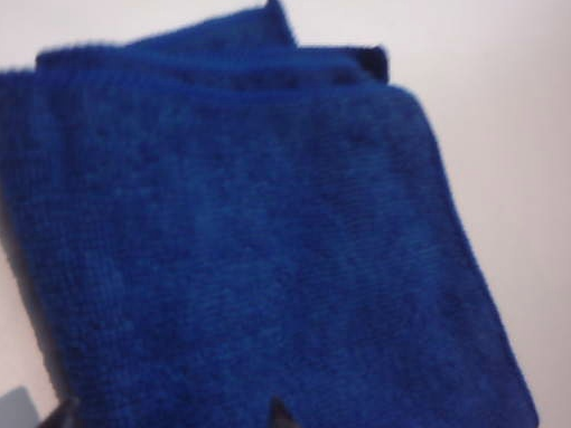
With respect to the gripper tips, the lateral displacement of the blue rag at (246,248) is 1.6 centimetres to the right.
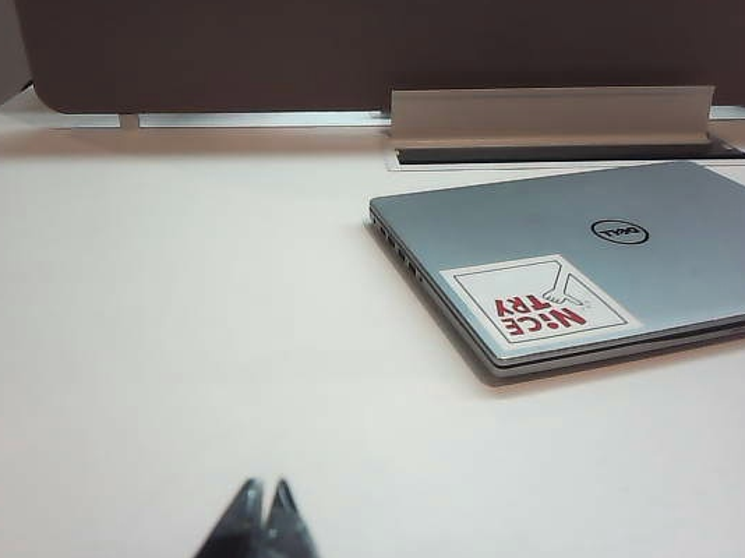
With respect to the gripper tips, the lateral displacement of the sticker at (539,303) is 14.1 centimetres to the right.
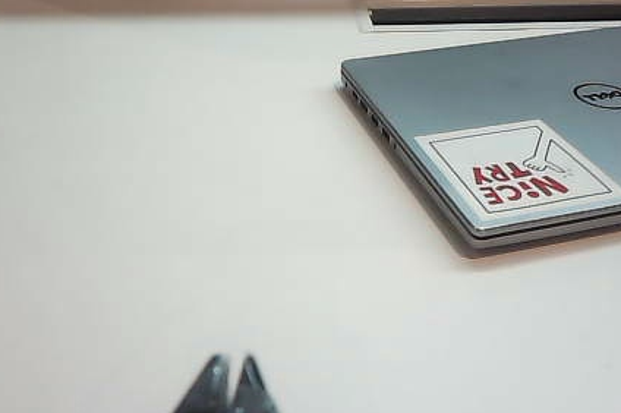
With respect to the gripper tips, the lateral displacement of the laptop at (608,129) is 21.5 centimetres to the right.
